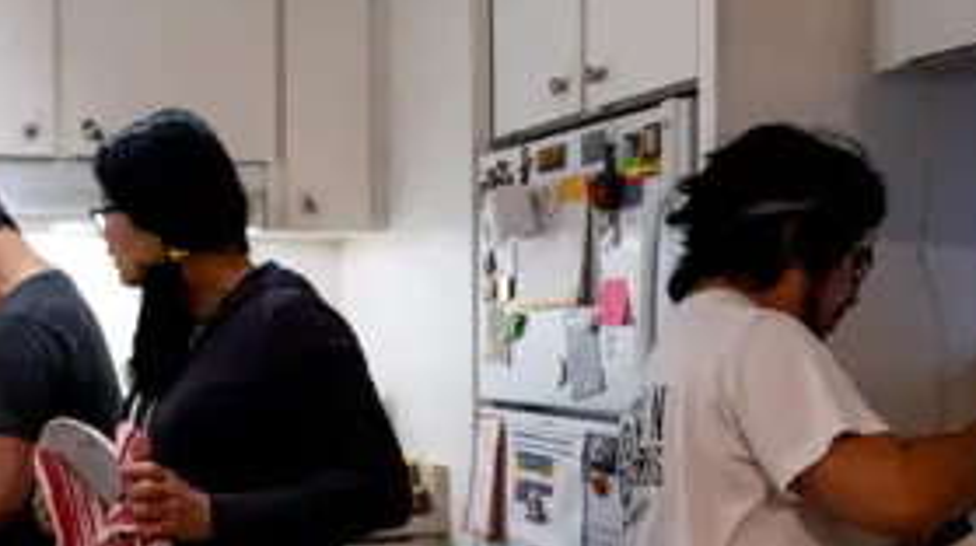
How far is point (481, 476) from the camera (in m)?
2.926
